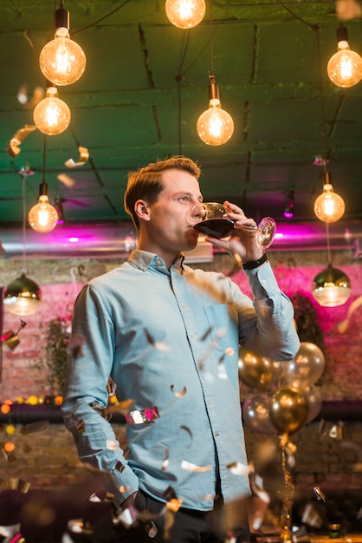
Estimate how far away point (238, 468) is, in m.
1.550
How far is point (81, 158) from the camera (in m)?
3.087
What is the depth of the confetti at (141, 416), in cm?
153.9
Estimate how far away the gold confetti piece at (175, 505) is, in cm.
145.9
